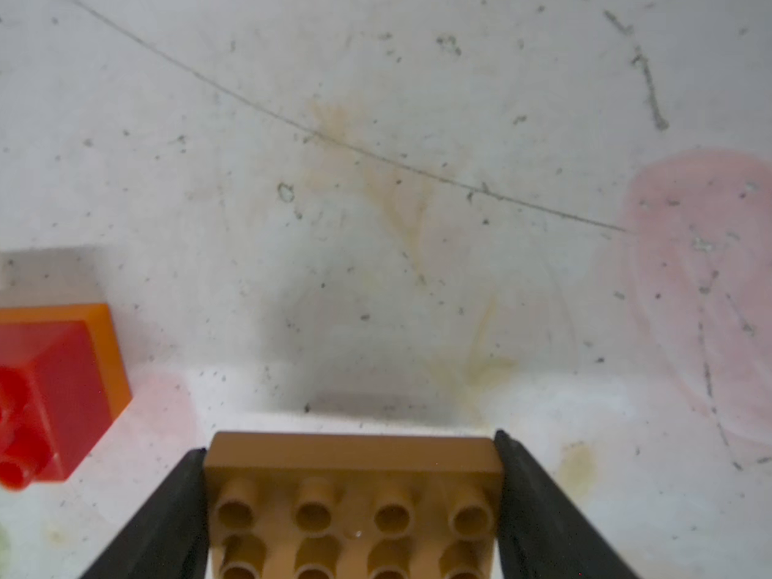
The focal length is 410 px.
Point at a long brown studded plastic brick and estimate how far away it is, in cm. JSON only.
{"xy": [330, 510], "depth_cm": 8.4}
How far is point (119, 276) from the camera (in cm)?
11.7
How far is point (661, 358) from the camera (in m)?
0.112
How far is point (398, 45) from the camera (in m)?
0.096
